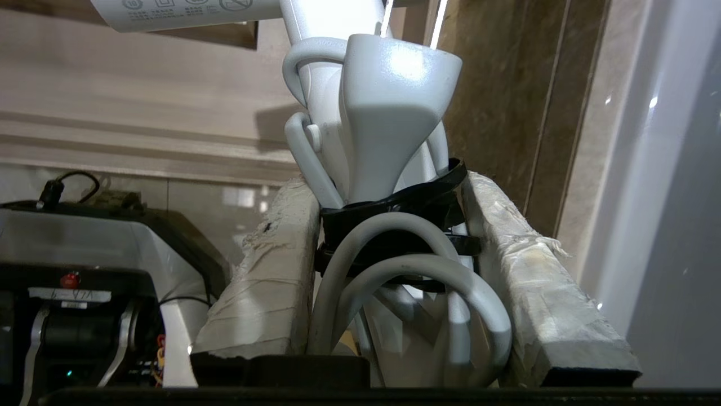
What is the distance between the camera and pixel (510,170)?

51.4 cm.

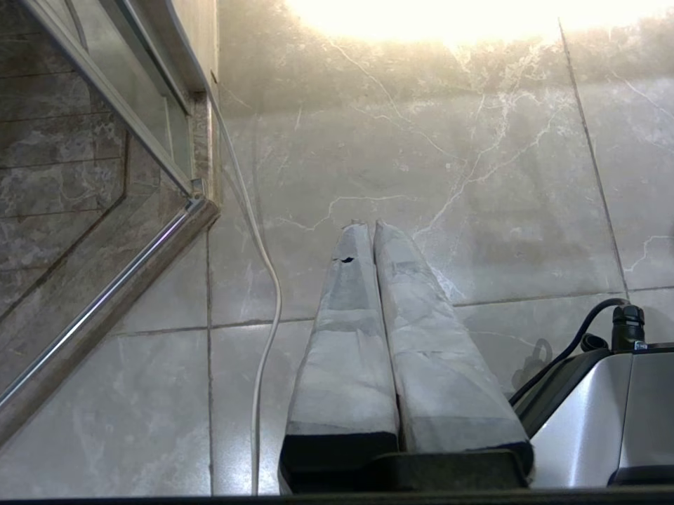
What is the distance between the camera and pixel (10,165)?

65.5 cm.

